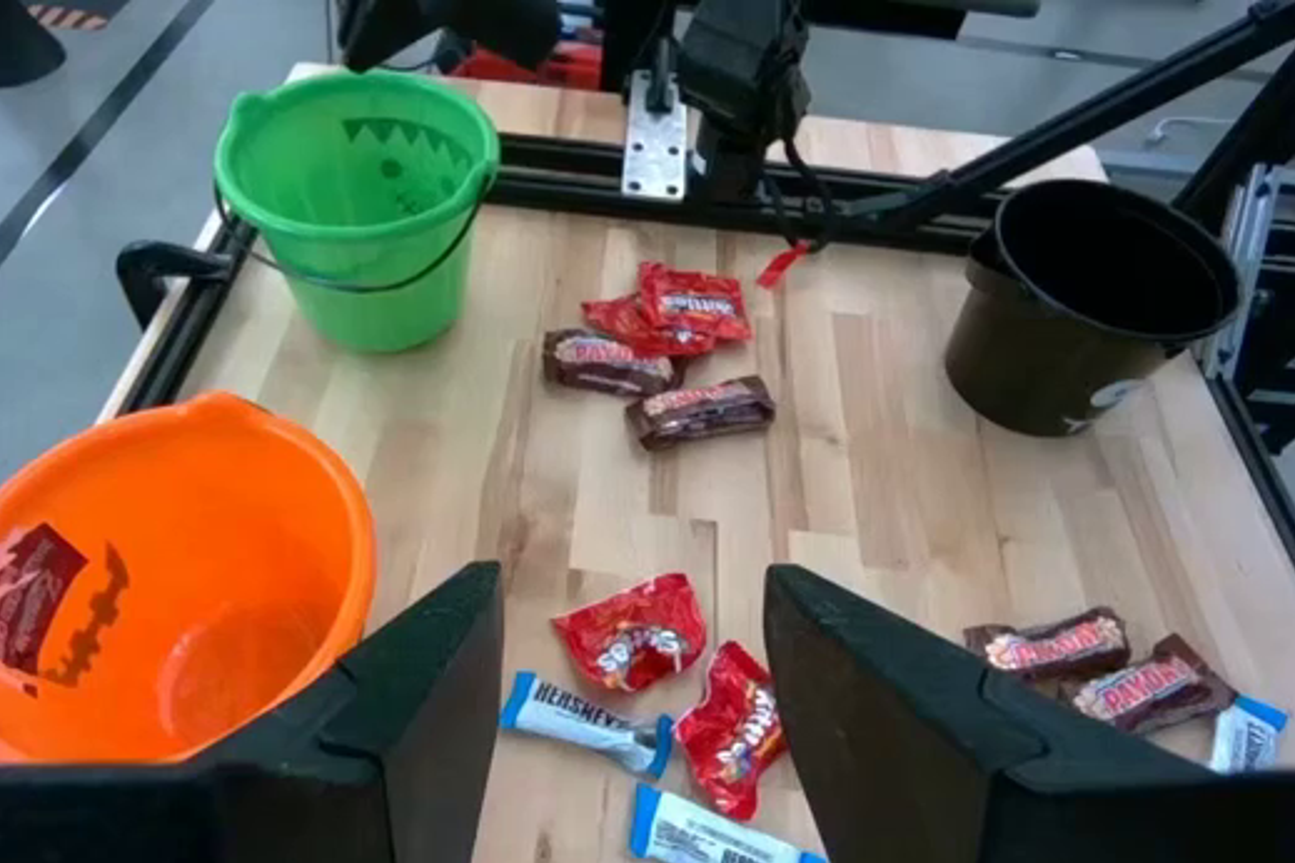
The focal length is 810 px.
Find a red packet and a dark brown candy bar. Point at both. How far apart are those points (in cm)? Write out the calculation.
Red packet: at (637, 634), depth ~ 43.6 cm
Dark brown candy bar: at (682, 415), depth ~ 52.0 cm
Gap in the image plane ~ 12.8 cm
Depth gap = 52.0 - 43.6 = 8.4 cm
Straight-line distance = sqrt(gap in the image plane**2 + depth gap**2) = sqrt(12.8**2 + 8.4**2) = 15.3 cm
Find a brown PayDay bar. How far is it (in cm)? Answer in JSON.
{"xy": [1164, 689], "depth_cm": 42.6}
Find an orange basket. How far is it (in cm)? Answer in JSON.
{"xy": [148, 599], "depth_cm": 40.7}
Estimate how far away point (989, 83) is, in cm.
235.4
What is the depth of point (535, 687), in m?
0.421
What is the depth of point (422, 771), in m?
0.066
